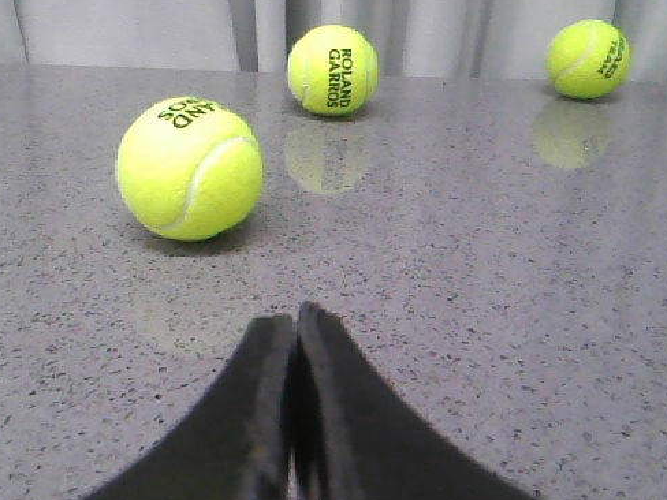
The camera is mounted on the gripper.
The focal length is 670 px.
How far away from the viewer does the ball near (189, 168) sit? 28.5 centimetres
Guess how far point (36, 174) is from the lens. 38.9 centimetres
What depth does the camera see point (28, 29) at? 60.3 centimetres
Which is closest to the camera between point (615, 224) and point (380, 96)? Point (615, 224)
From where this photo was taken, how far away is point (425, 284)? 30.4 centimetres
Which of point (578, 424) or point (163, 155) is the shorter distance from the camera? Point (578, 424)
If I drew a straight line from point (163, 155) to the ball near (189, 168), how long would it be? 1.3 centimetres
how far is it point (425, 284) to point (380, 96) 31.0 centimetres
